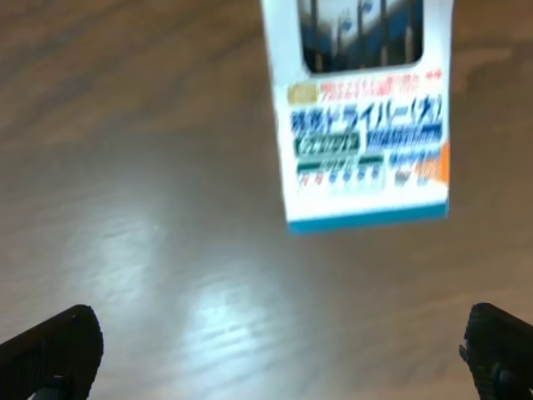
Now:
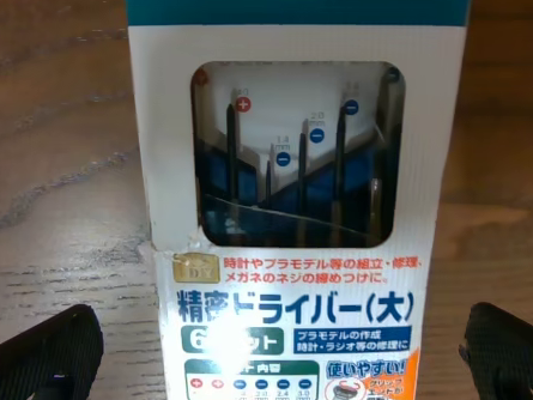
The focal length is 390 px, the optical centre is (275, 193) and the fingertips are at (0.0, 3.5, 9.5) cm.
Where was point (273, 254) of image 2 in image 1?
[350, 78]
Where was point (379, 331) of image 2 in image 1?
[420, 127]
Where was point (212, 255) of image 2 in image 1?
[311, 84]
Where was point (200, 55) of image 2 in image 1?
out of view
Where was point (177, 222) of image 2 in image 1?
[288, 63]
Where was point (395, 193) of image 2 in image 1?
[423, 26]
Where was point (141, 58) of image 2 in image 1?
out of view
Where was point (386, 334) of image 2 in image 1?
[425, 129]
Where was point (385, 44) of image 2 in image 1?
out of view
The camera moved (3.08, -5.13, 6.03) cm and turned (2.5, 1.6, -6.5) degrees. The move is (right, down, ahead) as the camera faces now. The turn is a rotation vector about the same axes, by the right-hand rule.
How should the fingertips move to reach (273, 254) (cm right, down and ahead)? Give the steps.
Match in image 1: (350, 78)
Lens distortion: small
With the camera's turn undone = (350, 78) rotated by (-2.5, -1.6, 6.5) degrees = (349, 105)
Disparity in y = 105 - 254 = -149 px
Pixels from centre = 105 - 193 = -88 px
Depth = (focal length * move down - pixels from centre * move ahead) / disparity = (390 * (-5.13) - (-88) * 6.03) / (-149) = (-2000.7 - (-530.64)) / (-149) = -1470.06 / (-149) = 9.9 cm
Right of the camera = (x - centre x) * depth / focal length = (273 - 275) * 9.9 / 390 = -0.1 cm
Down from the camera = (y - centre y) * depth / focal length = (254 - 193) * 9.9 / 390 = 1.5 cm
Offset = (right, down, depth) - fingertips = (-0.1, 1.5, 9.9) - (0.0, 3.5, 9.5) = (-0.1, -2.0, 0.4) cm
Would closing now pinch that exact spot? maybe
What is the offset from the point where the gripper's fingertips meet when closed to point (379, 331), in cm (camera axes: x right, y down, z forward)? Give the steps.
Match in image 1: (420, 127)
Lens distortion: small
With the camera's turn undone = (420, 127) rotated by (-2.5, -1.6, 6.5) degrees = (412, 161)
Disparity in y = 161 - 331 = -170 px
Pixels from centre = 161 - 193 = -32 px
Depth = (focal length * move down - pixels from centre * move ahead) / disparity = (390 * (-5.13) - (-32) * 6.03) / (-170) = (-2000.7 - (-192.96)) / (-170) = -1807.74 / (-170) = 10.6 cm
Right of the camera = (x - centre x) * depth / focal length = (379 - 275) * 10.6 / 390 = 2.8 cm
Down from the camera = (y - centre y) * depth / focal length = (331 - 193) * 10.6 / 390 = 3.8 cm
Offset = (right, down, depth) - fingertips = (2.8, 3.8, 10.6) - (0.0, 3.5, 9.5) = (2.8, 0.3, 1.1) cm
Would closing now pinch that exact spot? maybe
